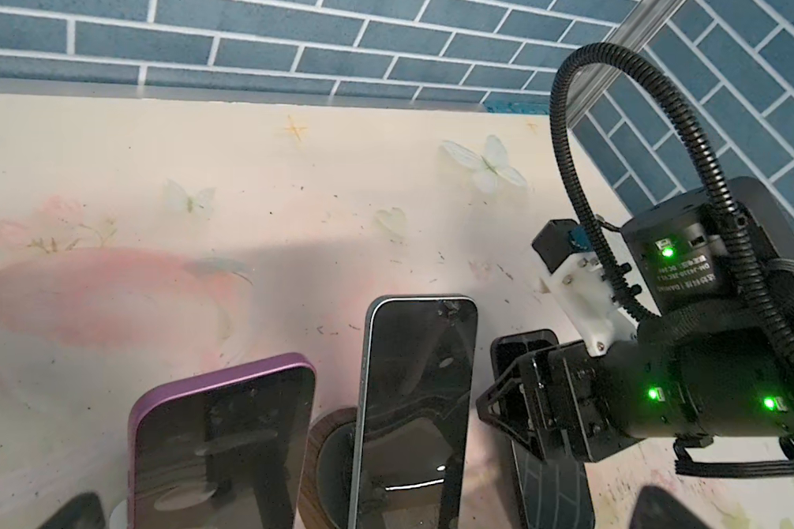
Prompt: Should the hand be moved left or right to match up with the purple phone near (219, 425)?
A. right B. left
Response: B.

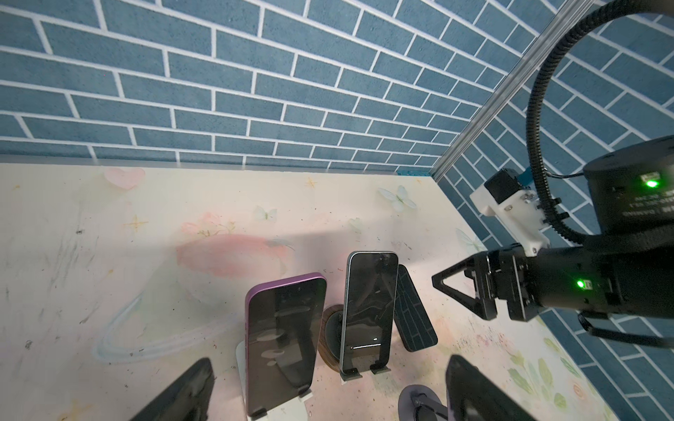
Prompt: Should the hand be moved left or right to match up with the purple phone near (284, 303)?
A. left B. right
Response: A.

